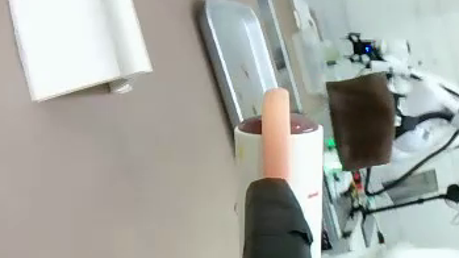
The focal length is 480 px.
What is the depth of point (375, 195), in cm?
292.6
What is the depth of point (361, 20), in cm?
362.2
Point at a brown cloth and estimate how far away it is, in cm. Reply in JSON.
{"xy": [361, 100], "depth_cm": 82.8}
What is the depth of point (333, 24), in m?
3.71
